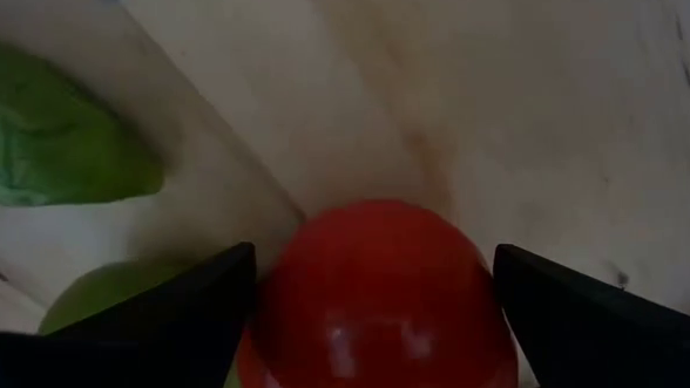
Operator: Could you work out the distance between the point at 547,247 and the pear at 99,300?
Robot: 17.1 cm
Operator: Is the pear at 99,300 nearer to the point the photo was taken from than the small red fruit at 373,300?
Robot: no
Operator: Give me the range from the camera to the point at 626,9.
Robot: 11.2 cm
